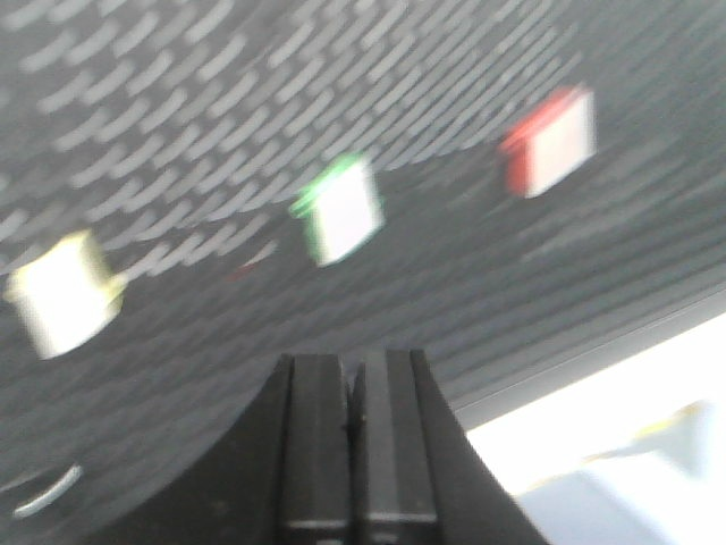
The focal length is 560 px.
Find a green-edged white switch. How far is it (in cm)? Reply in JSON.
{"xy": [339, 211], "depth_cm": 28.3}
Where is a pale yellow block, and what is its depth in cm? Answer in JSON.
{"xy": [62, 292], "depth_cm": 24.0}
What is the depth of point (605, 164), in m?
0.343
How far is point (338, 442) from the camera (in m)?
0.087
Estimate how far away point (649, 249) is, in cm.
37.7
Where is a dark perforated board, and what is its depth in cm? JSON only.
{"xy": [203, 137], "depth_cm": 24.8}
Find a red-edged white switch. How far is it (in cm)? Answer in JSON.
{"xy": [551, 142], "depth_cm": 31.8}
